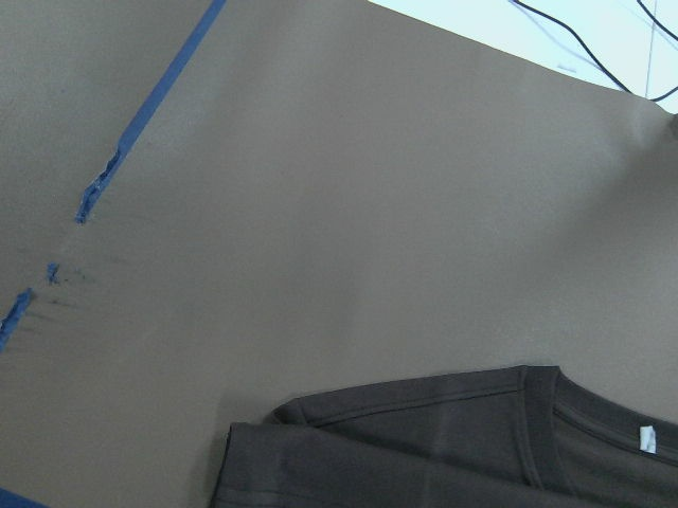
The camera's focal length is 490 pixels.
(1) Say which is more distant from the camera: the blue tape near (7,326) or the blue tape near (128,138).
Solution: The blue tape near (128,138).
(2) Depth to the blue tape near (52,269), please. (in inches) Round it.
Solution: About 11 inches.
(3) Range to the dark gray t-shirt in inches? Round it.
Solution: About 11 inches.
